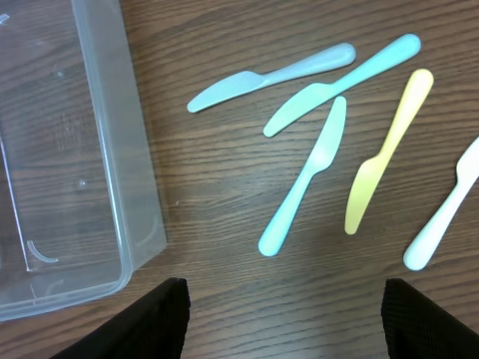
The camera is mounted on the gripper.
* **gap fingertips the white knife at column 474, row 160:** 28.7 centimetres
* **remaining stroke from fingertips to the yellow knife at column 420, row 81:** 24.9 centimetres
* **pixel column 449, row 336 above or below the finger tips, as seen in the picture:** Below
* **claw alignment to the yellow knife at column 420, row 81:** Right 13.3 centimetres; up 2.7 centimetres
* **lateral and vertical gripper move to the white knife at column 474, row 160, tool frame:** Right 18.4 centimetres; down 4.1 centimetres
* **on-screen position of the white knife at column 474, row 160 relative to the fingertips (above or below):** Above
